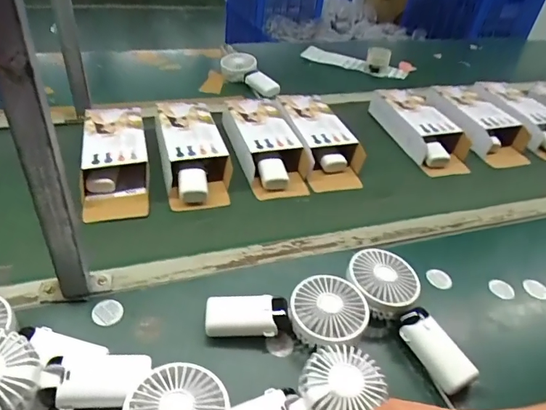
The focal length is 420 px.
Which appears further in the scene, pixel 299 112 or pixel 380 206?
pixel 299 112

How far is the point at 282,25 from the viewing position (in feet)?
7.749

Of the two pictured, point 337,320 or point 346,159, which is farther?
point 346,159

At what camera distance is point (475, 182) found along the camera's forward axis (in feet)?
2.585

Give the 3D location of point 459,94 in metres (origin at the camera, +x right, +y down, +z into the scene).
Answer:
(0.419, -0.249, 0.957)

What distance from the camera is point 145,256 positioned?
0.579m

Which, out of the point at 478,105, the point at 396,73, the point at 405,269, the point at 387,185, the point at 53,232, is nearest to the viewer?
the point at 53,232

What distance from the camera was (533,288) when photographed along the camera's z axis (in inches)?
22.90

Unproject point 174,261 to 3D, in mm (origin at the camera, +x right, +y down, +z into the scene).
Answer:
(-130, 74, 547)

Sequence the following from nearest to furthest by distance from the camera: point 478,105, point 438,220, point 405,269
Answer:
point 405,269
point 438,220
point 478,105

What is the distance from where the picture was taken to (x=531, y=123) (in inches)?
34.58

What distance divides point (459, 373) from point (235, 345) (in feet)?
0.800

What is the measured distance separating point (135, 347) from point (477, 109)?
0.818 meters

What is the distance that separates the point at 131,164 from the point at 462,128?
624 millimetres

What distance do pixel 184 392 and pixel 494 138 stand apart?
2.553 ft

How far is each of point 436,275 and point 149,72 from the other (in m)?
0.900

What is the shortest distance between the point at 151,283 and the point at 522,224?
58.5 cm

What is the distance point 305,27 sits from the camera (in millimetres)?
2696

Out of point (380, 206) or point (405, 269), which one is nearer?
point (405, 269)

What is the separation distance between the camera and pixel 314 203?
0.700 meters

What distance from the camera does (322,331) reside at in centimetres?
45.9

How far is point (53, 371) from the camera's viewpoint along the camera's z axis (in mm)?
375

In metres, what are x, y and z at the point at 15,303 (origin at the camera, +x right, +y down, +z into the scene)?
(-0.300, 0.115, 0.476)
